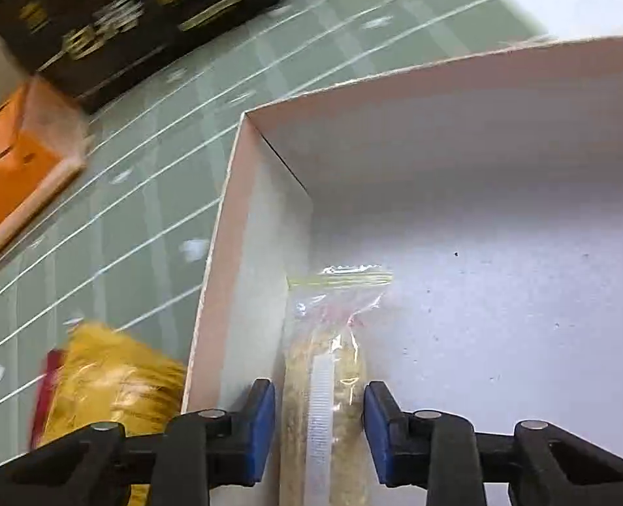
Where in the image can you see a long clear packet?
(324, 360)

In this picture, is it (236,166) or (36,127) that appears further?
(36,127)

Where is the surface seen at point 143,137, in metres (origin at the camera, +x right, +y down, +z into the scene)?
(-0.119, -0.083, 0.325)

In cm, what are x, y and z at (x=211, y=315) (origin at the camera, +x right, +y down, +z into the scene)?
(-2.9, 1.8, 14.0)

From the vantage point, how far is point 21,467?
6.7 cm

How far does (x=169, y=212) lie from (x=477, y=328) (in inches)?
7.19

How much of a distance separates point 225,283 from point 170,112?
0.220 meters

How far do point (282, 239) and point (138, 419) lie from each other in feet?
0.306

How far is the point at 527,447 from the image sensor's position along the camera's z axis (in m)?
0.076

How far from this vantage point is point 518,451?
0.079 meters

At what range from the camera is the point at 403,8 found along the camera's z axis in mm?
268

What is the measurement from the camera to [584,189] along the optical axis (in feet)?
0.548

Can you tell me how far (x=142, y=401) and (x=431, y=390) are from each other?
0.114 meters

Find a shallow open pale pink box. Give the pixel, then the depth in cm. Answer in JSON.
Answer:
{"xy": [504, 79], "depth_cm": 14.7}

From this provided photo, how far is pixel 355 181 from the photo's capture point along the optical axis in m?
0.210

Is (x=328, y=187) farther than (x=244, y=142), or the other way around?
(x=328, y=187)

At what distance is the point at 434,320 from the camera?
0.577 feet

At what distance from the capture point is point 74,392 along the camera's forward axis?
191 mm

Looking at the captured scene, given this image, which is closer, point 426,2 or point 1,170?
point 426,2
